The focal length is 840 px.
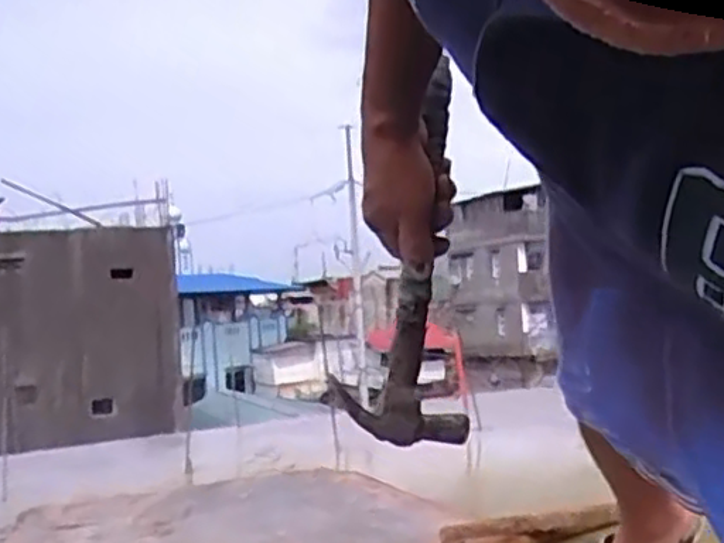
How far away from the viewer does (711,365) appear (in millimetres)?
541

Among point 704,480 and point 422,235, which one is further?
point 422,235

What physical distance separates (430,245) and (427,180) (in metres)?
0.054

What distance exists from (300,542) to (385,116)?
202.1 centimetres

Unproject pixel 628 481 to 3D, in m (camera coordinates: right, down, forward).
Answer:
(0.359, 0.283, 1.122)

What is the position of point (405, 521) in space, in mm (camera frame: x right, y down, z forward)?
(127, 730, 2469)

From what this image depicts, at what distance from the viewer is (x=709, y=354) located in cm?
54.3

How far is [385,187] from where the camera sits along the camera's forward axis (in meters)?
0.686

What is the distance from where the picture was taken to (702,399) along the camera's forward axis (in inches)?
21.79

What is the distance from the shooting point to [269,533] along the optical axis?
2458 millimetres

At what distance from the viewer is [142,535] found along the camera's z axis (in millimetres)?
2475

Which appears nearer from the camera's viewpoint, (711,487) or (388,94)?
(711,487)

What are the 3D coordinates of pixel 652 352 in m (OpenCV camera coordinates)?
(0.218, 0.061, 0.623)

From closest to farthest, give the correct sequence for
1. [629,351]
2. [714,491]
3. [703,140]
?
1. [703,140]
2. [714,491]
3. [629,351]

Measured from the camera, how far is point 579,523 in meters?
2.177

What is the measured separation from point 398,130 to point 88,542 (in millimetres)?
2174

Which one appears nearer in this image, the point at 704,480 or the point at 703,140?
the point at 703,140

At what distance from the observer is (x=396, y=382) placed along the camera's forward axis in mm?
718

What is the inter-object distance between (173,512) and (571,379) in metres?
2.077

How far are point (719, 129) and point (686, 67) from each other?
2.2 cm

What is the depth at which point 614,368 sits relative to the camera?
700mm

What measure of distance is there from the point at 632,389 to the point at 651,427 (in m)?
0.040

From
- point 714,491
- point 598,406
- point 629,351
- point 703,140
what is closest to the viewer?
point 703,140
